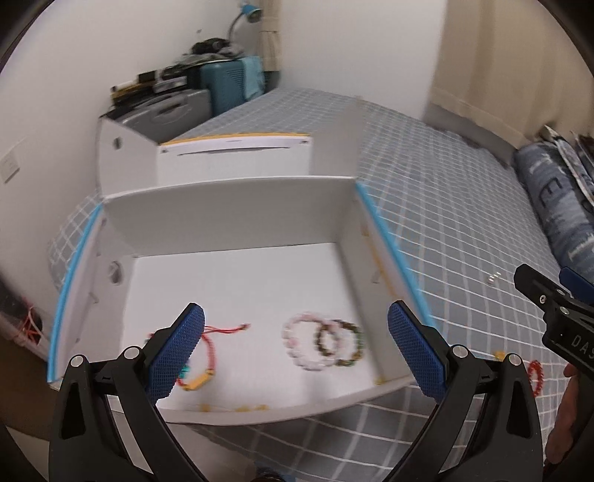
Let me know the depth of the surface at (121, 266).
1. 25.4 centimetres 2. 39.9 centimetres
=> 1
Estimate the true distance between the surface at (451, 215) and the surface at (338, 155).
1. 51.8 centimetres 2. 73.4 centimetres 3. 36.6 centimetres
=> 3
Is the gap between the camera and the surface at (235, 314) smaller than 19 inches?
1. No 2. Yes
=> 2
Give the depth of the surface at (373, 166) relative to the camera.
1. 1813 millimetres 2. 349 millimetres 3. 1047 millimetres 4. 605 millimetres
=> 4
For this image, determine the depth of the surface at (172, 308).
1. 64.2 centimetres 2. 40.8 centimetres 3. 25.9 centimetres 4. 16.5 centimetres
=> 3
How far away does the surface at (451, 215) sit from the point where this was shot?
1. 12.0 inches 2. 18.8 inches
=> 2
